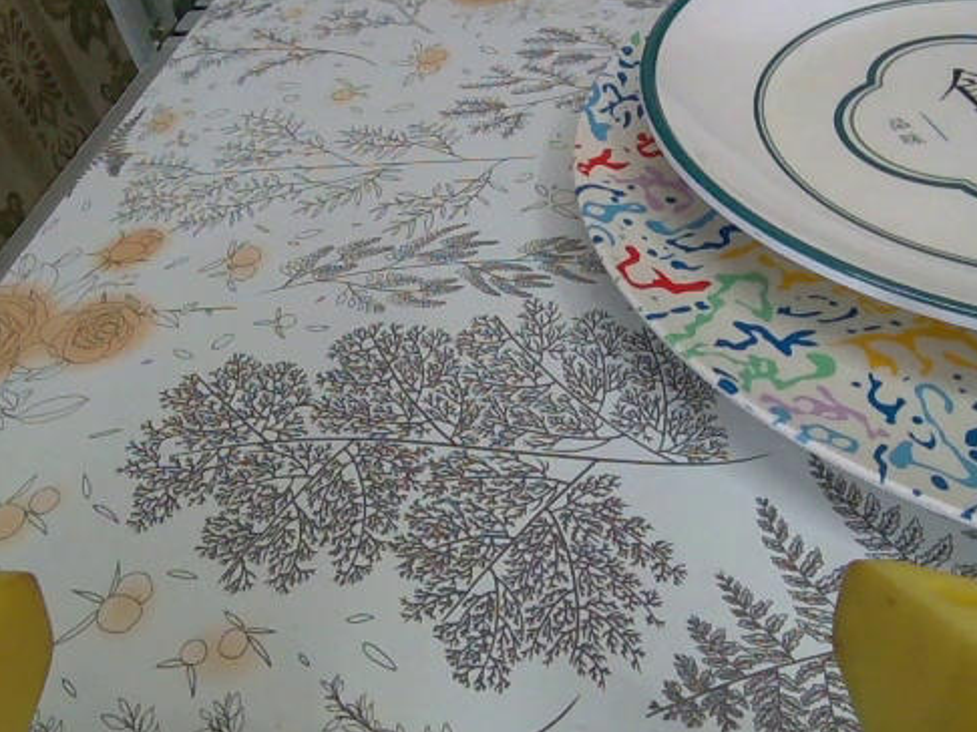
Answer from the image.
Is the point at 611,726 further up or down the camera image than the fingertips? down
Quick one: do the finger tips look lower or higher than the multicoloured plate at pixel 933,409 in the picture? lower
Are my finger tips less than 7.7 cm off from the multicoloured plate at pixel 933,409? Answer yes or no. no
